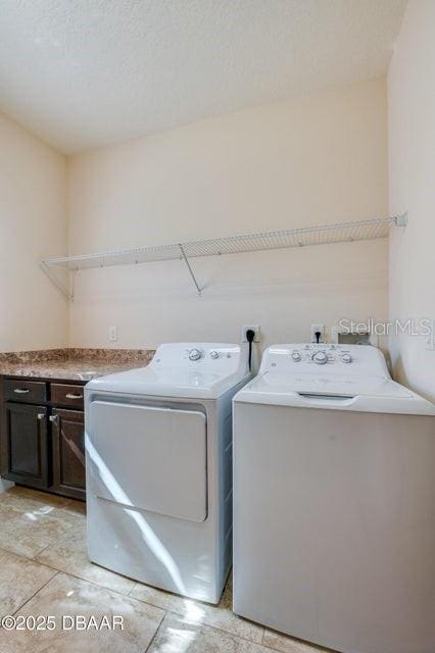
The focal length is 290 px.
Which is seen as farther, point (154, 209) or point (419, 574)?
point (154, 209)

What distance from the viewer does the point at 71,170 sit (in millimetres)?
2564

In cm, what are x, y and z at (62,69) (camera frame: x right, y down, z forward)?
(-90, -149, 171)

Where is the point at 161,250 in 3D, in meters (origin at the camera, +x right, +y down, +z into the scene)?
(-0.41, -0.56, 2.18)

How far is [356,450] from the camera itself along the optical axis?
0.94 m

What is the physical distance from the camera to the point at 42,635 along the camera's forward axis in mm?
1065

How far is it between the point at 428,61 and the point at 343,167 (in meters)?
0.70

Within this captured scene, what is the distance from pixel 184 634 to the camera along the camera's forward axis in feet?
3.49

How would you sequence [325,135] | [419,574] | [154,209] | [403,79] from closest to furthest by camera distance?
[419,574] < [403,79] < [325,135] < [154,209]

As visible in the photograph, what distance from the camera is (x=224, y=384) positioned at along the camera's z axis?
4.15 ft

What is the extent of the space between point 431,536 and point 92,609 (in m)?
1.26

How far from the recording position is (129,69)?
1.70 meters

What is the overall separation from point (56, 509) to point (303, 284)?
2.08 meters

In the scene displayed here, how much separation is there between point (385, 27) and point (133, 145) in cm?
172

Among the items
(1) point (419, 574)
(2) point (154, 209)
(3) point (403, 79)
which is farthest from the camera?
(2) point (154, 209)

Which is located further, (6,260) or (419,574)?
(6,260)

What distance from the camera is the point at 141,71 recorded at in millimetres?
1716

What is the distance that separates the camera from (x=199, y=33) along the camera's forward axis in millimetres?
1485

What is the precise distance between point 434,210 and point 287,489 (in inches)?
43.9

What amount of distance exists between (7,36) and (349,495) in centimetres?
259

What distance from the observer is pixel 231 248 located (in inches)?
78.9

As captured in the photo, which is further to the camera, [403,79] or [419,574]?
[403,79]

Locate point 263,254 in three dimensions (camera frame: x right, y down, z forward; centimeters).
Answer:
(31, -48, 196)
